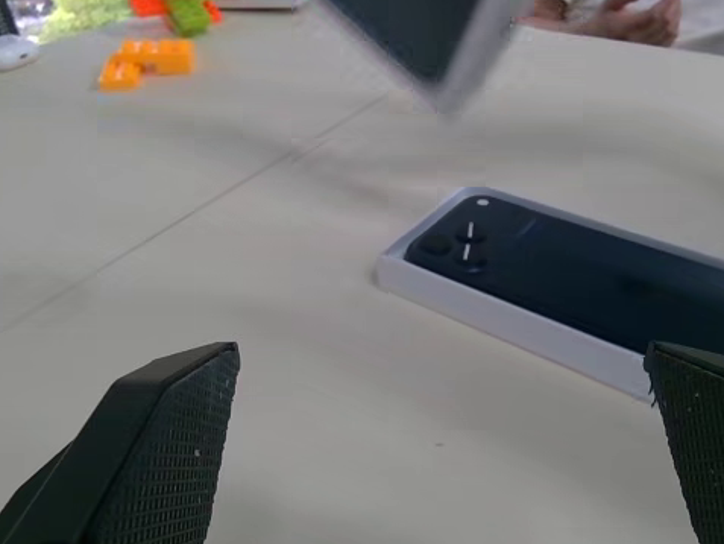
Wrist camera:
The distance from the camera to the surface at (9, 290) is 11.4 in.
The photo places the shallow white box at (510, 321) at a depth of 9.8 in.
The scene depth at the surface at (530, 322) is 9.6 in.
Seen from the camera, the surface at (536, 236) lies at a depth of 11.3 in.
